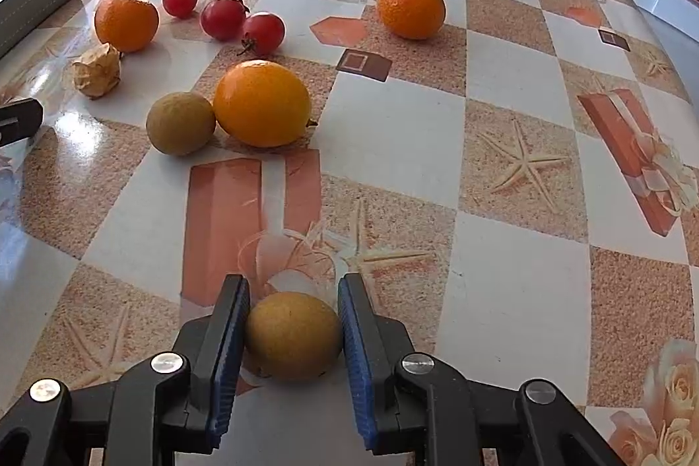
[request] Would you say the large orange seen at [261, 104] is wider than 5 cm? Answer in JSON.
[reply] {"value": false}
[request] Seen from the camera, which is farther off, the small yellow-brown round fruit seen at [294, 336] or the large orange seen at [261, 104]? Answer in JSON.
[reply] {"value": "large orange"}
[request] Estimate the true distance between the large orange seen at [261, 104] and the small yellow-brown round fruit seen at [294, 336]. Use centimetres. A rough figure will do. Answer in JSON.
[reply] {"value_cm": 8}
